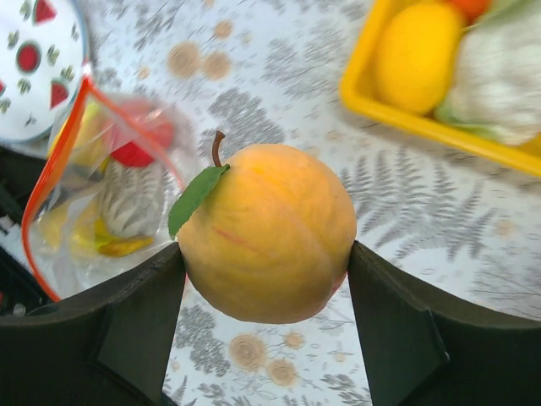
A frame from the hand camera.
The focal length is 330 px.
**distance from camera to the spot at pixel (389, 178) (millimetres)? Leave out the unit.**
312

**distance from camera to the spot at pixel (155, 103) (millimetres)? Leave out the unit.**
372

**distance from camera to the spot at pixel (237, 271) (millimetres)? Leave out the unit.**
122

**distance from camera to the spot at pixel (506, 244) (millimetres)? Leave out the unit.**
288

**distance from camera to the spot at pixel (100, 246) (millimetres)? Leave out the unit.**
361

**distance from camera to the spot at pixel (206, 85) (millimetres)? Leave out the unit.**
359

